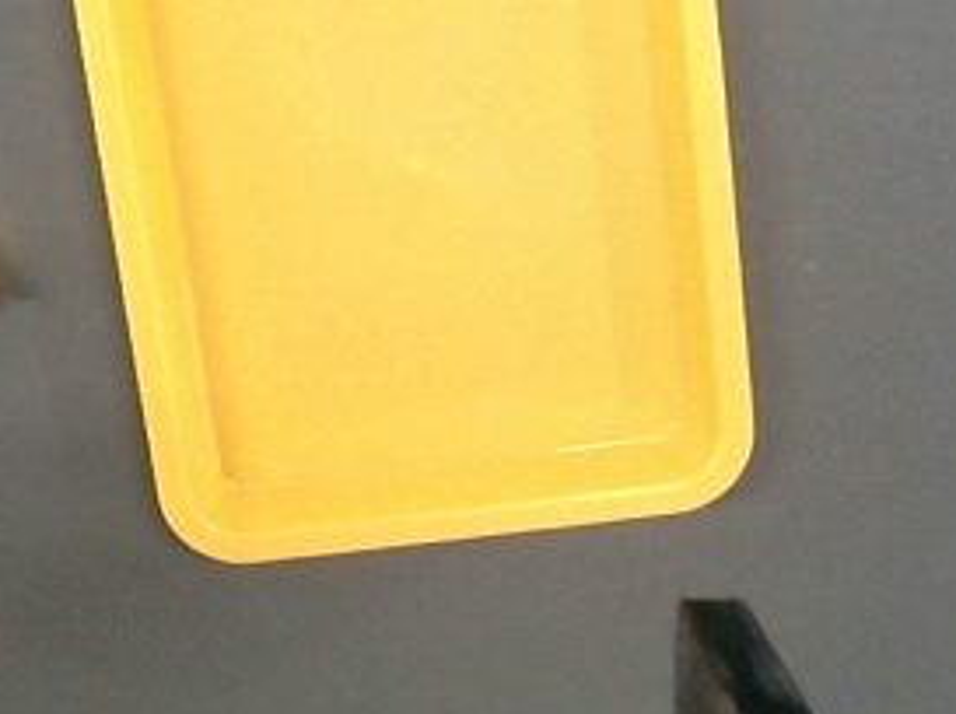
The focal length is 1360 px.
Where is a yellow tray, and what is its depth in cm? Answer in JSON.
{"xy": [421, 152], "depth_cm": 60.0}
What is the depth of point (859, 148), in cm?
59.6
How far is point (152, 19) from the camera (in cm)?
59.5
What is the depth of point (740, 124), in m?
0.596
